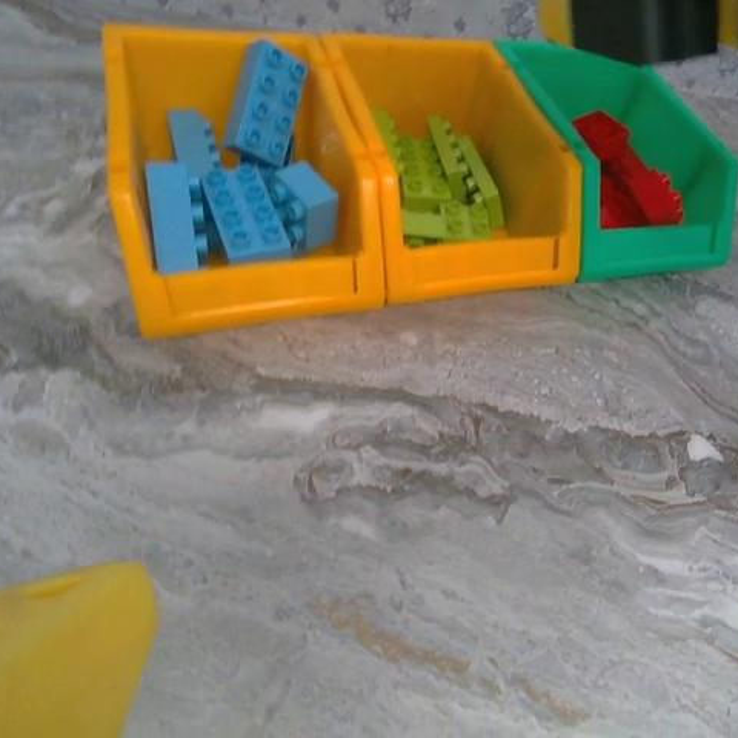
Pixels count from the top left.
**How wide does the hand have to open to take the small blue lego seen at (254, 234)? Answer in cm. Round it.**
3 cm

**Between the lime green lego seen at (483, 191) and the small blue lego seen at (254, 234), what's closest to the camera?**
the small blue lego

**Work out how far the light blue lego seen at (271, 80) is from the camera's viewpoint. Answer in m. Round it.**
0.34 m

